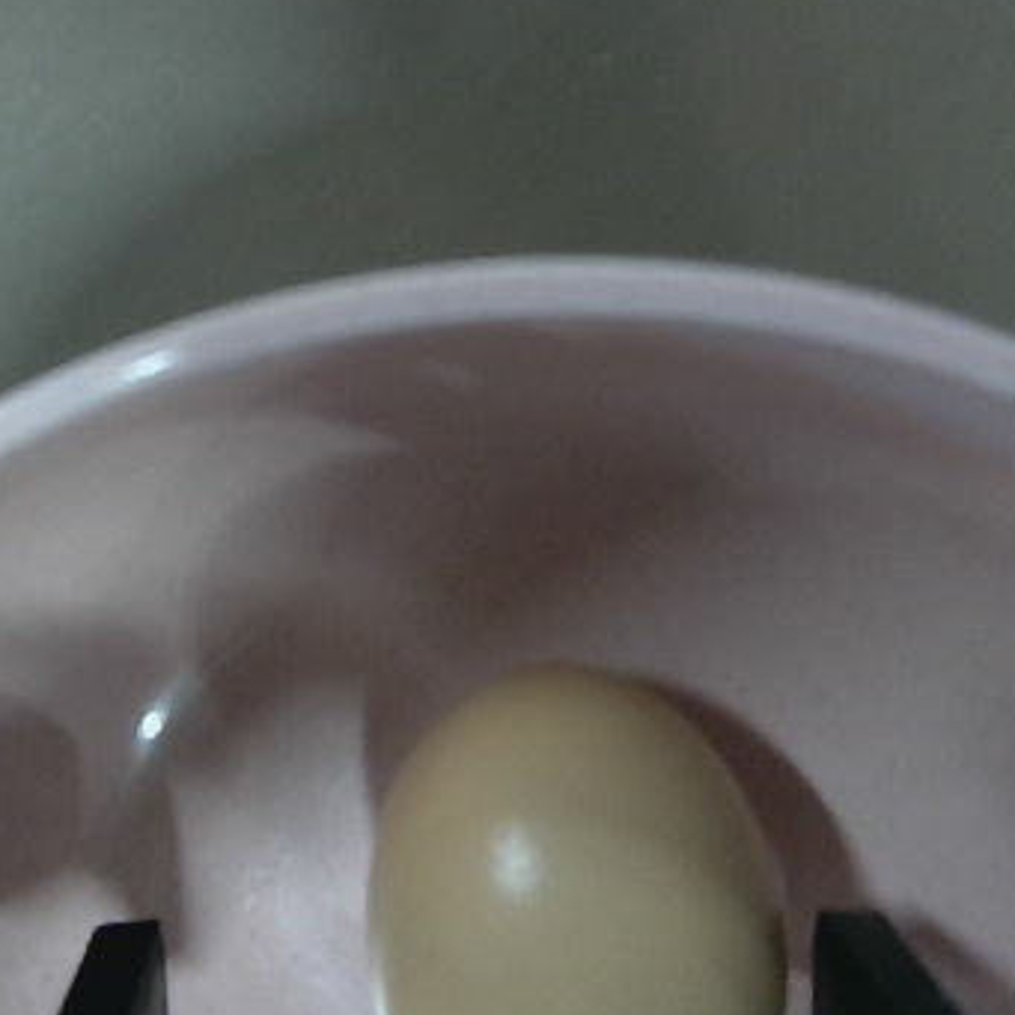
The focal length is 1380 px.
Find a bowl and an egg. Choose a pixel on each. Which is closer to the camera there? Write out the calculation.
Bowl: at (114, 659), depth ~ 15.1 cm
Egg: at (578, 936), depth ~ 13.1 cm
Comparison: 13.1 < 15.1
Closer to the camera: egg
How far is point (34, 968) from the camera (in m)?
0.155
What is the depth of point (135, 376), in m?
0.148
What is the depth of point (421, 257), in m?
0.152
